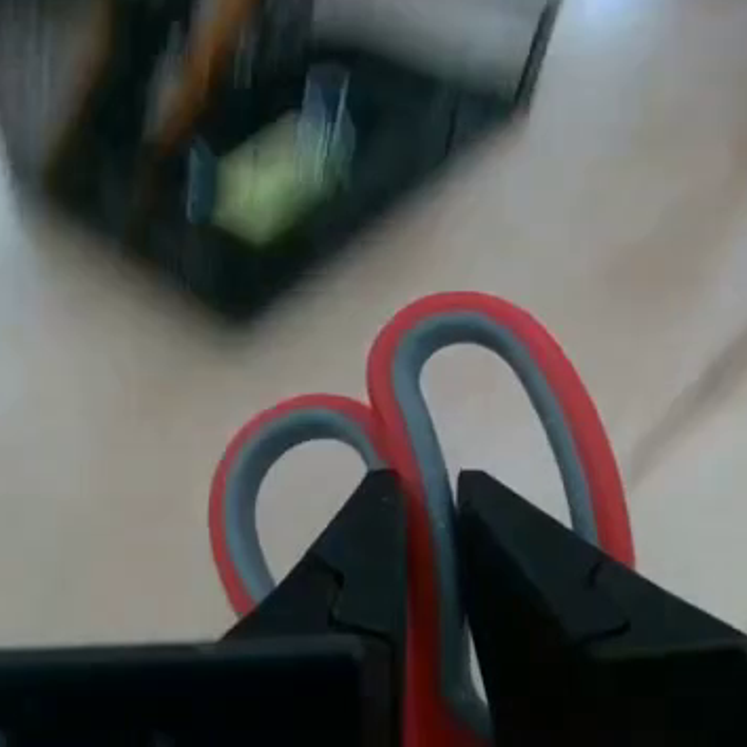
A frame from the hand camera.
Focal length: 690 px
how far forward must the claw go to be level with the red-handled scissors at (499, 412)
Report lengths in centimeters. Reply in plain English. -> Only counting the approach direction, the red-handled scissors at (499, 412) is forward of the fingertip plane by 8.6 cm.
How far to the side of the end effector does the red-handled scissors at (499, 412) lie, in centimeters? Reply in plain English. -> The side-to-side move that centers the gripper on the red-handled scissors at (499, 412) is 2.8 cm to the right.
